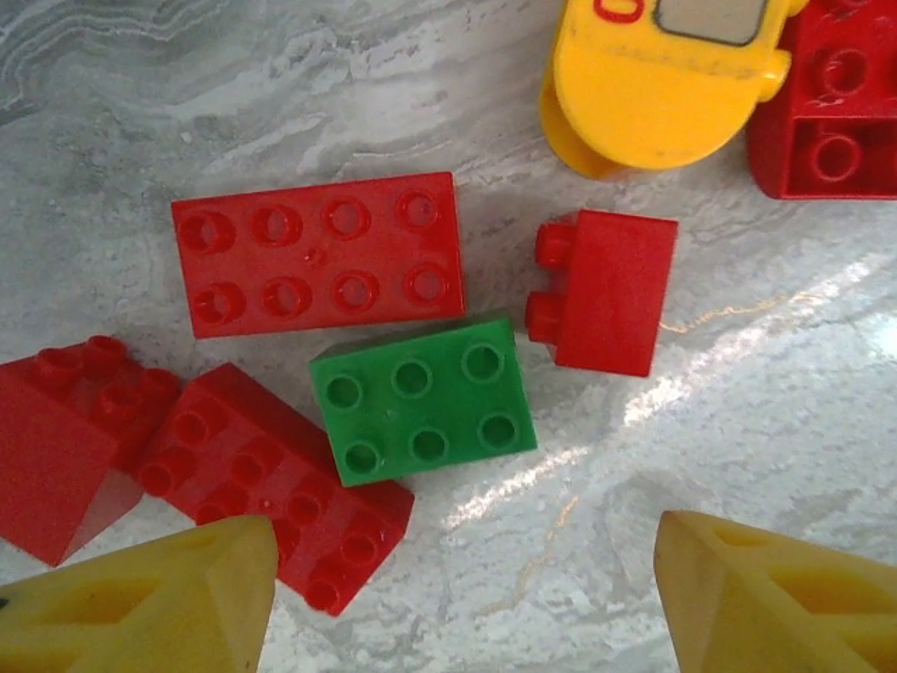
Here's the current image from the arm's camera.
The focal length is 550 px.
If this photo were flipped top-to-bottom, would the green six-stud plastic brick at [421, 400] be to the right or left of the red sloped plastic brick at [56, 456]?
right

Suppose the picture is rotated 360 degrees. Which side of the gripper would the red studded plastic brick at [838, 126] then be on, left or right?
right

Swiping the red sloped plastic brick at [56, 456] toward the gripper: right or left, from the camera's view?
right

If a person described the red studded plastic brick at [838, 126] as being to the left of the green six-stud plastic brick at [421, 400] here, did they make an error?
yes

